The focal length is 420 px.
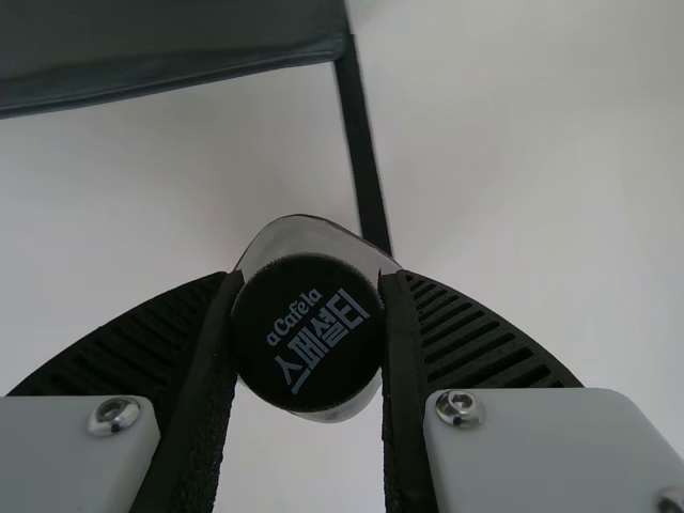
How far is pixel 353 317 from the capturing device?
0.312 ft

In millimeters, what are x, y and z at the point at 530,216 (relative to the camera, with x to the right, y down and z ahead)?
(133, -28, 297)

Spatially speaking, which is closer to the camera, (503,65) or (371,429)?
(371,429)

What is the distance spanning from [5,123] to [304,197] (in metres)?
0.211

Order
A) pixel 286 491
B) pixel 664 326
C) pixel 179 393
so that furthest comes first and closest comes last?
pixel 664 326
pixel 286 491
pixel 179 393

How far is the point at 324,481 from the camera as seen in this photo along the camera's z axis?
0.277m

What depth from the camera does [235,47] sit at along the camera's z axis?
0.882ft

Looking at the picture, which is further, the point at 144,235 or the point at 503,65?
the point at 503,65

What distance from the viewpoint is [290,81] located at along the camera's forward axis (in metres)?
0.297

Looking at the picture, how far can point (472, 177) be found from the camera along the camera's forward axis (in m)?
0.297

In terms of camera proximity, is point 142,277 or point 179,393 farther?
point 142,277

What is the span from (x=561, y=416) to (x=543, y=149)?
28.3 centimetres

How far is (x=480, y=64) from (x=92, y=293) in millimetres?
316

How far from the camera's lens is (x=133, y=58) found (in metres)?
0.254

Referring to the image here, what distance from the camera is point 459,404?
0.063m

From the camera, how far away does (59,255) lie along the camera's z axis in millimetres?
281

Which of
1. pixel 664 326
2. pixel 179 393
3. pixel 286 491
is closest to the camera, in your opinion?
pixel 179 393

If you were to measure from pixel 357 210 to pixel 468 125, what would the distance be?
0.101 metres

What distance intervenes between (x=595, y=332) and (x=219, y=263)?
10.49 inches

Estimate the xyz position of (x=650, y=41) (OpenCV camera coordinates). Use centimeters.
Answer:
(23.1, -16.1, 31.2)

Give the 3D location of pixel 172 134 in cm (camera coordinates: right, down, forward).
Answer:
(-11.8, -8.5, 29.0)

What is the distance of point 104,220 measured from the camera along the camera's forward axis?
284 millimetres

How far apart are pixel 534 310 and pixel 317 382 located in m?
0.242
